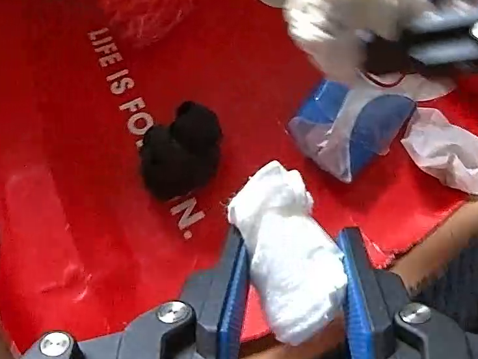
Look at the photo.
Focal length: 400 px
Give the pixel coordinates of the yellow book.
Not in the image.

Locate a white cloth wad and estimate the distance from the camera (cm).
(292, 259), 10.6 cm

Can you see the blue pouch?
Yes.

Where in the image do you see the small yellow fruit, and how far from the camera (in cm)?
No small yellow fruit in this image.

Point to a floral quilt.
No floral quilt in this image.

